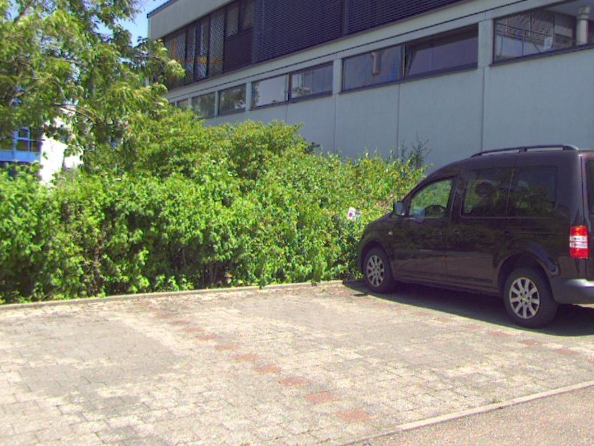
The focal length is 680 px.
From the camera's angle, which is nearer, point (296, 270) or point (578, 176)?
point (578, 176)

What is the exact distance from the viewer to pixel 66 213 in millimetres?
8451

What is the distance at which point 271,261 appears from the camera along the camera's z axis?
9.85 m

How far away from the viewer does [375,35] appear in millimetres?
17090

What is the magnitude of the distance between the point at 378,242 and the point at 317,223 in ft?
4.23

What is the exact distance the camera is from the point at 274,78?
958 inches

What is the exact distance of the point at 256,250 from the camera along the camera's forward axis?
9.62 metres

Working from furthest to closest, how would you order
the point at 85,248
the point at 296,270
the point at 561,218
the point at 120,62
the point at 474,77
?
the point at 474,77, the point at 120,62, the point at 296,270, the point at 85,248, the point at 561,218

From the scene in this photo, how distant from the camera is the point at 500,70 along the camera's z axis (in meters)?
13.4

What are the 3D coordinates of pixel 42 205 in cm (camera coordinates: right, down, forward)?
(-295, -21, 812)

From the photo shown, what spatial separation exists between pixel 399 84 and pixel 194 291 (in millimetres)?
9442

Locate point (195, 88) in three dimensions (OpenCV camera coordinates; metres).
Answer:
(-4.13, -5.30, 27.80)

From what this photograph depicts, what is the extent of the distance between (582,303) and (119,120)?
7.50 metres

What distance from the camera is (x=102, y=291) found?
28.7 ft

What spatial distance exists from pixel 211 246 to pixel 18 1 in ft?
13.5

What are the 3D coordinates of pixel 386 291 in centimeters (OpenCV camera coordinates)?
(121, 88, 918)

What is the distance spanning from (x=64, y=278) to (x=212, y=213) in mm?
1973

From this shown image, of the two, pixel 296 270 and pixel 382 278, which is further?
pixel 296 270

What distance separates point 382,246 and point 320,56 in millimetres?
11444

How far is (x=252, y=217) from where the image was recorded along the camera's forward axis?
9691mm

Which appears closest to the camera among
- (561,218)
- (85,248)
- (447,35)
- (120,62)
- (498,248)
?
(561,218)

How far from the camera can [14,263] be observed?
8349mm
